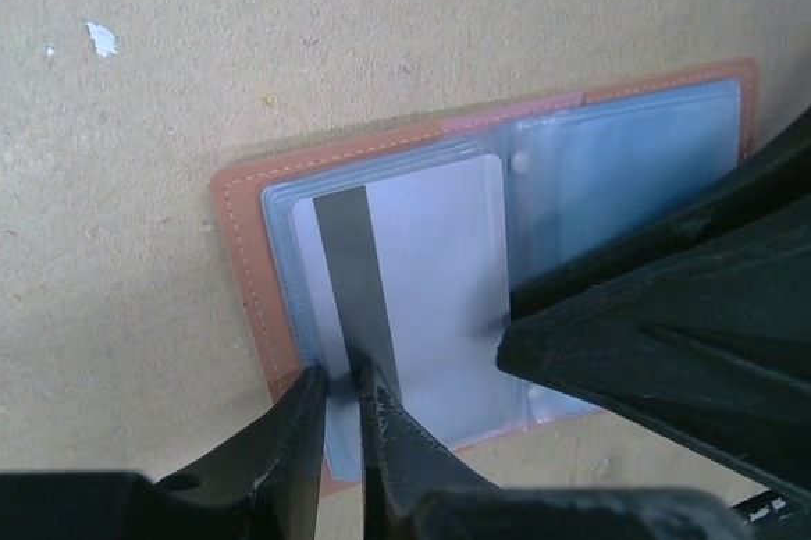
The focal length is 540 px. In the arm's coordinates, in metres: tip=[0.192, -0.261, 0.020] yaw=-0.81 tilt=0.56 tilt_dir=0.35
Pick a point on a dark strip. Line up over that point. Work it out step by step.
Dark strip: pixel (342, 212)
Spot straight below the gripper: (341, 372)
Offset right in the picture ≈ 0.001 m
Offset up in the picture ≈ 0.045 m
Picture right, in the arm's axes = (cos(yaw), sin(yaw)) = (cos(-0.81), sin(-0.81)) = (0.689, -0.724)
Picture up, in the arm's axes = (-sin(yaw), cos(yaw)) = (0.724, 0.689)
Move = offset right × picture right + offset up × picture up = 0.001 × (0.689, -0.724) + 0.045 × (0.724, 0.689) = (0.033, 0.030) m
Goal = tip + move = (0.192, -0.261) + (0.033, 0.030) = (0.225, -0.231) m
Distance to move = √(0.033² + 0.030²) = 0.045 m
Lined up before the move (within 0.02 m)? 0.045 ≥ 0.02, so no
